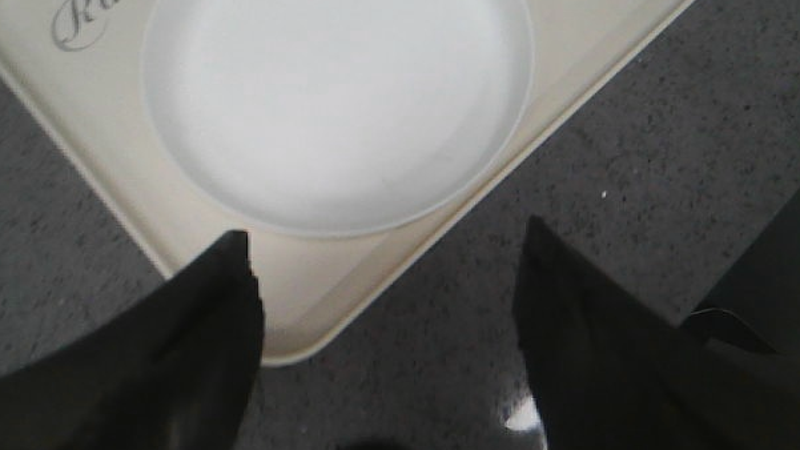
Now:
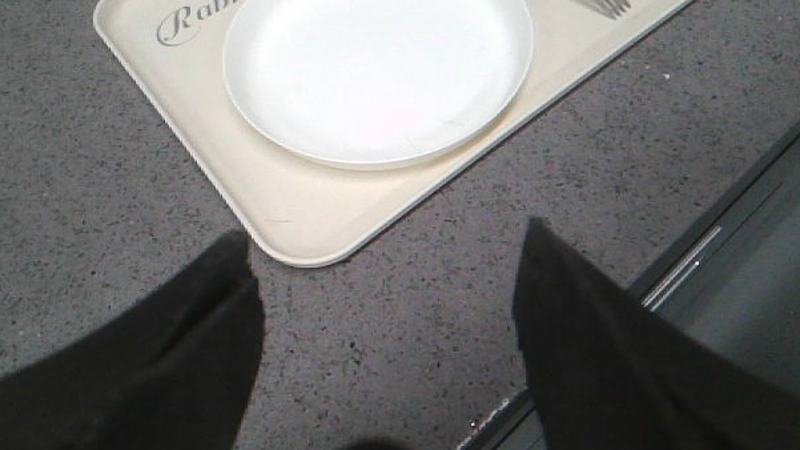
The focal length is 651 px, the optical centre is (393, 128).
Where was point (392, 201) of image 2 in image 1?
[371, 269]
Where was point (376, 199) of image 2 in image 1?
[352, 265]
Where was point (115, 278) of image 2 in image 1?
hidden
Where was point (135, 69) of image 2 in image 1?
[31, 90]
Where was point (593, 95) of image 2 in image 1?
[604, 107]
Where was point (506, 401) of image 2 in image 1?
out of view
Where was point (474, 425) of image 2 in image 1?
out of view
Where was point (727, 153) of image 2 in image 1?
[761, 185]
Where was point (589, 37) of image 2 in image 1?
[598, 25]
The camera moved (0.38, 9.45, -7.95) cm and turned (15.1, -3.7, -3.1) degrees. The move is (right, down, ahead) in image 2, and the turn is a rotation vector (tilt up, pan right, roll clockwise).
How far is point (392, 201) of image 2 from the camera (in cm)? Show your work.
Same point in image 1: (371, 269)
Lens distortion: small
With the camera's turn undone = (371, 269) rotated by (-15.1, 3.7, 3.1) degrees = (400, 464)
Parallax in y = 464 − 201 = 263 px
Pixels from centre = 464 − 128 = 336 px
Depth = (focal length × move down − pixels from centre × move ahead) ÷ parallax = (651 × 9.45 − 336 × (-7.95)) ÷ 263 = (6151.95 − (-2671.2)) ÷ 263 = 8823.15 ÷ 263 = 33.5 cm
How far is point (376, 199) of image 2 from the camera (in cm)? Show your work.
Same point in image 1: (352, 265)
Lens distortion: small
With the camera's turn undone = (352, 265) rotated by (-15.1, 3.7, 3.1) degrees = (379, 457)
Parallax in y = 457 − 199 = 258 px
Pixels from centre = 457 − 128 = 329 px
Depth = (focal length × move down − pixels from centre × move ahead) ÷ parallax = (651 × 9.45 − 329 × (-7.95)) ÷ 258 = (6151.95 − (-2615.55)) ÷ 258 = 8767.5 ÷ 258 = 34.0 cm
